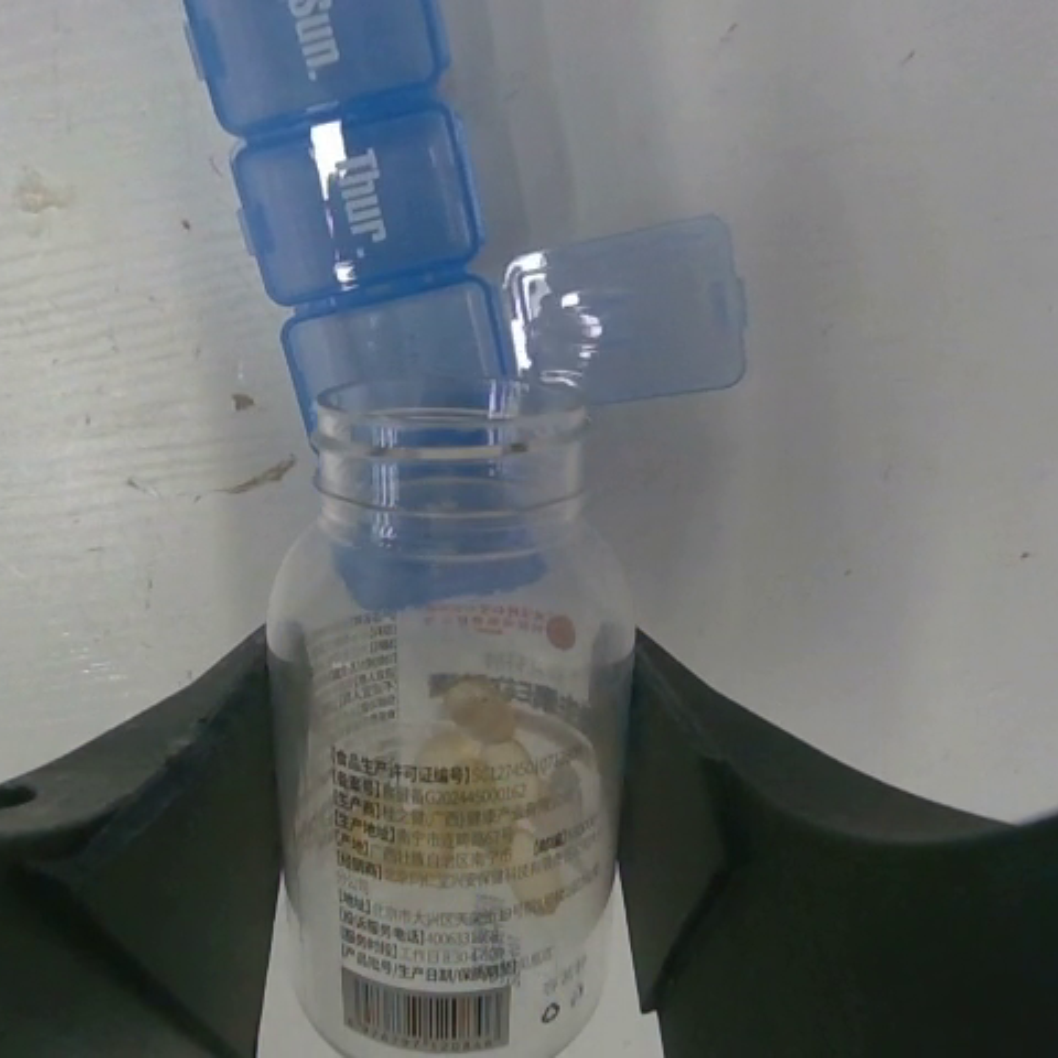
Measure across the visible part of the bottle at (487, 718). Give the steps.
Real size: about 4.7 cm
Edges: (276, 718), (624, 718)
Apparent size = 624 - 276 = 348 px
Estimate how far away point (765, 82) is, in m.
0.16
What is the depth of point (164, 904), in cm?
7.6
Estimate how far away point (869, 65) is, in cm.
16.1
